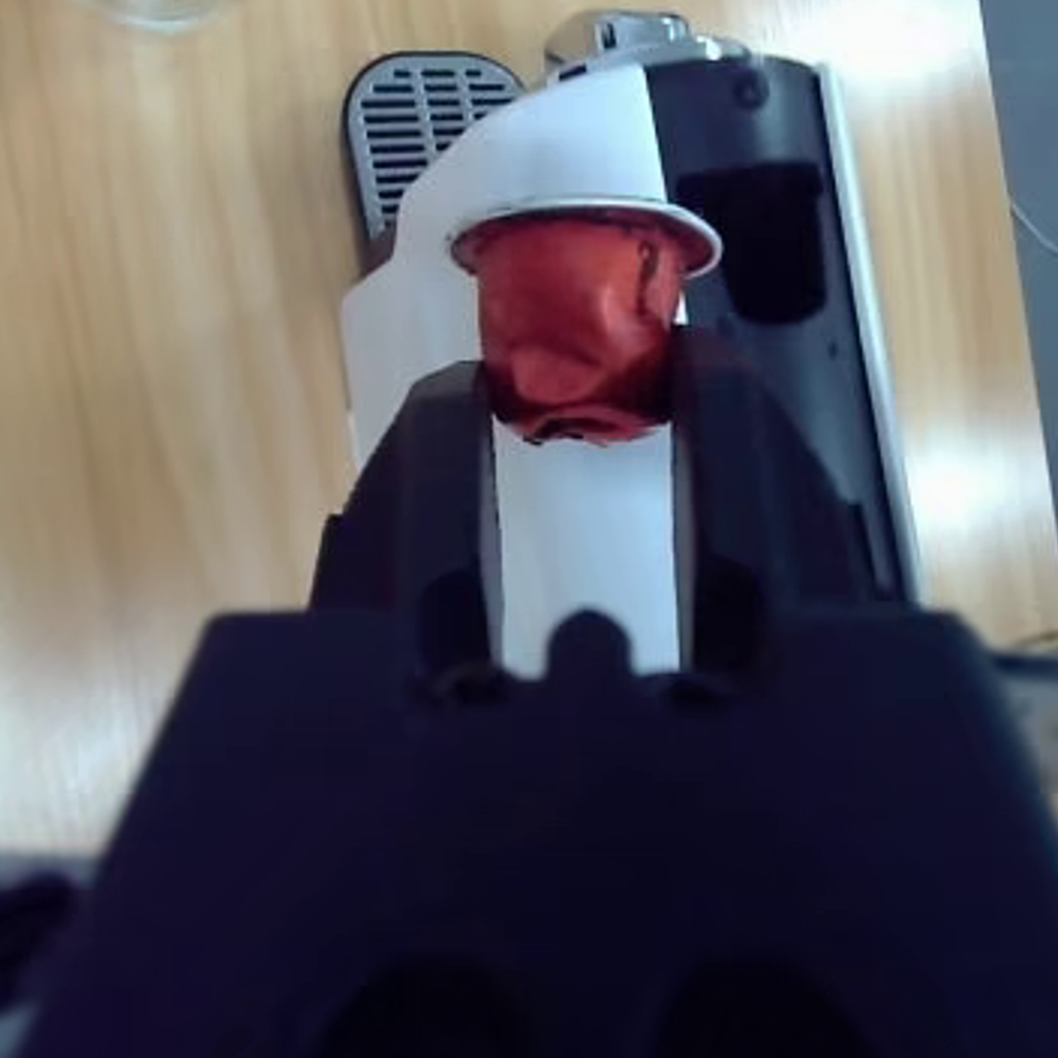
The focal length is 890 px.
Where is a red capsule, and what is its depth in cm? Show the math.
Location: (584, 329)
Opposite edges: (572, 213), (581, 436)
Span in pixels = √((581 − 572)² + (436 − 213)²) = 223 px
True span ≈ 2.9 cm
Depth = focal length × true span ÷ span in pixels = 890 × 2.9 ÷ 223 = 11.6 cm
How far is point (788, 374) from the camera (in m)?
0.20
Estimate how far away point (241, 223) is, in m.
0.35
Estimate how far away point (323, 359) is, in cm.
36.6
